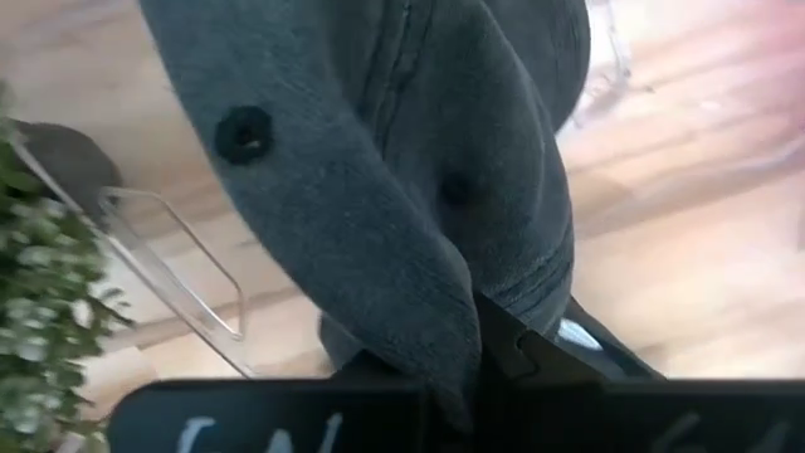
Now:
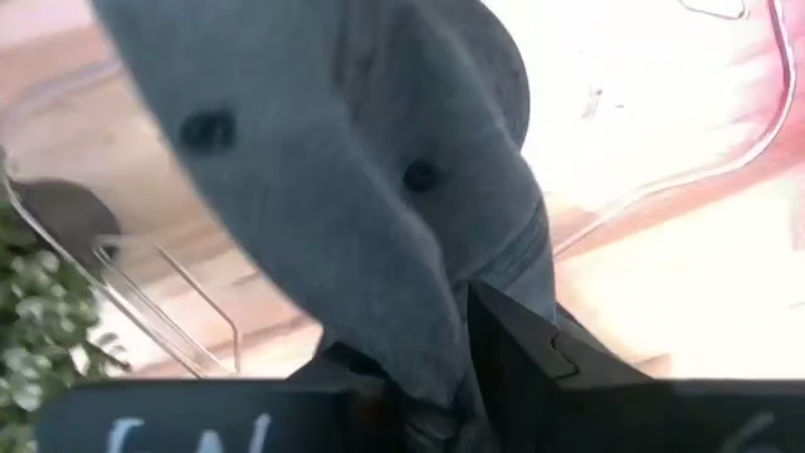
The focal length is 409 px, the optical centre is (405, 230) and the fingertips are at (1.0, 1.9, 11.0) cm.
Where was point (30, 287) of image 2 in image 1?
[34, 235]
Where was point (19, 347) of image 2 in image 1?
[21, 297]
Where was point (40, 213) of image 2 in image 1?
[41, 157]
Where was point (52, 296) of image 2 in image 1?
[57, 246]
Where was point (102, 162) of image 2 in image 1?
[106, 108]
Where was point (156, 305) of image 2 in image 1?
[163, 261]
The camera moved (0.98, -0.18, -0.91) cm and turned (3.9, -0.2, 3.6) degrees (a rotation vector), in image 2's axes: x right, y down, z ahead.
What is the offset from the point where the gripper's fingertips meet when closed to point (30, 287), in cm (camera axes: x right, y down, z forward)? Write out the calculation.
Match in image 1: (34, 235)
Lens distortion: small
Corrected for the turn = (34, 235) rotated by (-3.9, 0.2, -3.6) degrees = (37, 286)
Parallax in x = 37 - 30 = 7 px, too small to triangulate
Depth ≈ 11.7 cm
Right of the camera ≈ -10.9 cm
Down from the camera ≈ 1.7 cm
From the fingertips = (right, down, depth) - fingertips = (-10.9, 1.7, 11.7) - (1.0, 1.9, 11.0) = (-11.9, -0.2, 0.7) cm
Would closing now pinch that exact spot? no
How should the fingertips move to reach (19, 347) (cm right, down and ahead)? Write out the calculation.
Match in image 1: (21, 297)
Lens distortion: small
Corrected for the turn = (21, 297) rotated by (-3.9, 0.2, -3.6) degrees = (24, 350)
Parallax in x = 24 - 19 = 5 px, too small to triangulate
Depth ≈ 11.1 cm
Right of the camera = (x - centre x) * depth / focal length = (19 - 405) * 11.1 / 409 = -10.5 cm
Down from the camera = (y - centre y) * depth / focal length = (347 - 230) * 11.1 / 409 = 3.2 cm
From the fingertips = (right, down, depth) - fingertips = (-10.5, 3.2, 11.1) - (1.0, 1.9, 11.0) = (-11.5, 1.3, 0.1) cm
Would closing now pinch that exact spot? no
